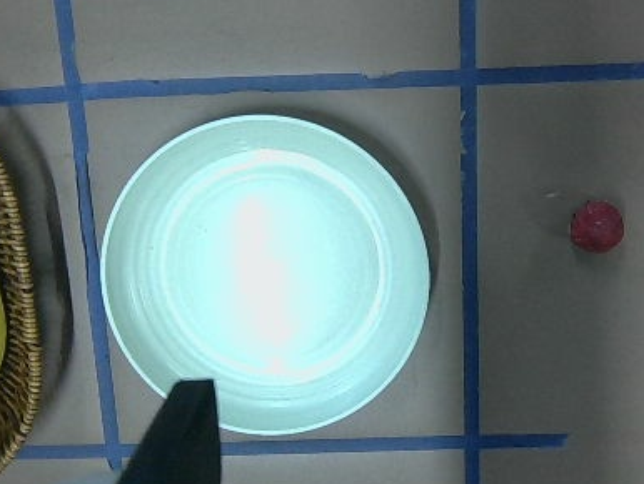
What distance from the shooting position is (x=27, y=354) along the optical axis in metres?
0.489

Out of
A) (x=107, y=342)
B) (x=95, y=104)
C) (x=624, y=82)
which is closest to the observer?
(x=624, y=82)

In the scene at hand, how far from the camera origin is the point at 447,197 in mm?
475

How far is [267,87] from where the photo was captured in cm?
47.0

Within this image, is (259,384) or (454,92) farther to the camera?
(259,384)

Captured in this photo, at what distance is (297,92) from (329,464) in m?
0.245

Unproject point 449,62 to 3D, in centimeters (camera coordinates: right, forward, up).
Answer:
(7.5, 45.5, 10.6)

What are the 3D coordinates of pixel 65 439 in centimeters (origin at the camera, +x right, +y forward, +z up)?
(-16.9, 54.2, -13.1)

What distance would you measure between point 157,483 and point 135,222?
1.251 ft

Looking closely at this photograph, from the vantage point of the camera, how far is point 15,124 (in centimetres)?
49.1

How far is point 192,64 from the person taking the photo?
471 millimetres

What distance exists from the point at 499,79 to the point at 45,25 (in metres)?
0.271

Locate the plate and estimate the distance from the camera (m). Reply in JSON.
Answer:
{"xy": [266, 272], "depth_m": 0.491}

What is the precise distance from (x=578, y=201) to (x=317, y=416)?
21.1 centimetres

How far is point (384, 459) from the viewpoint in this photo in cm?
52.2

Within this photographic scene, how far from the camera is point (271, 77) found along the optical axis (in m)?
0.468

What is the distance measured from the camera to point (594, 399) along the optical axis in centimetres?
49.7

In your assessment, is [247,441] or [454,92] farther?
[247,441]
